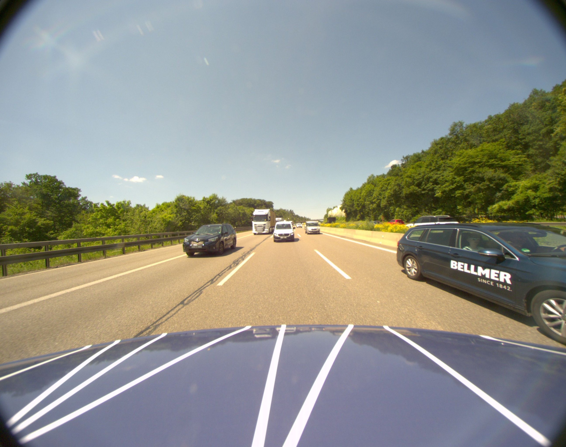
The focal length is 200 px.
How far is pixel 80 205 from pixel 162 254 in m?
69.3

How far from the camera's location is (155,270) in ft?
25.7

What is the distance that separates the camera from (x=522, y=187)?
24.8m

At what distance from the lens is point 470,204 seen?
109ft

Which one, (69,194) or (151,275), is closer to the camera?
(151,275)

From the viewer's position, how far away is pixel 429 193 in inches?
1510

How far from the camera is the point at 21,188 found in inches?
1746

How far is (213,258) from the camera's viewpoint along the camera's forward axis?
10.2 metres

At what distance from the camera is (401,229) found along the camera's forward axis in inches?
490

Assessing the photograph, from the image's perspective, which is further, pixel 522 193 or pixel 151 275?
pixel 522 193

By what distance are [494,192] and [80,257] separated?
43.9m

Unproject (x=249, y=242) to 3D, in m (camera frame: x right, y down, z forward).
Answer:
(-3.24, 1.57, 18.76)

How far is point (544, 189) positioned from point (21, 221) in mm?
80550

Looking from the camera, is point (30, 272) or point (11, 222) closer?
point (30, 272)

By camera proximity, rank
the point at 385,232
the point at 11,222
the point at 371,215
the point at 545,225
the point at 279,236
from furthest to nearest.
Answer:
the point at 371,215, the point at 11,222, the point at 545,225, the point at 279,236, the point at 385,232

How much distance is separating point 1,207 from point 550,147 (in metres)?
112

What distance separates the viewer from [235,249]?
1365 centimetres

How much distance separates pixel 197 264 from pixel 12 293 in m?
4.94

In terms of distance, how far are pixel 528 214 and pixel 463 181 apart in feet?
28.2

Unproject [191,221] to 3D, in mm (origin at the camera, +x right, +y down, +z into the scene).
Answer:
(-16241, -792, 34731)

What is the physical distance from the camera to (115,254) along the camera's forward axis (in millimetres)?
12918

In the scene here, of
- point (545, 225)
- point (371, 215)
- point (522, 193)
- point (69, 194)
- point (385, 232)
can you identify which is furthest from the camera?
point (371, 215)

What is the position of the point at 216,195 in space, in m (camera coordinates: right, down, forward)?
(-18.96, -8.61, 55.65)
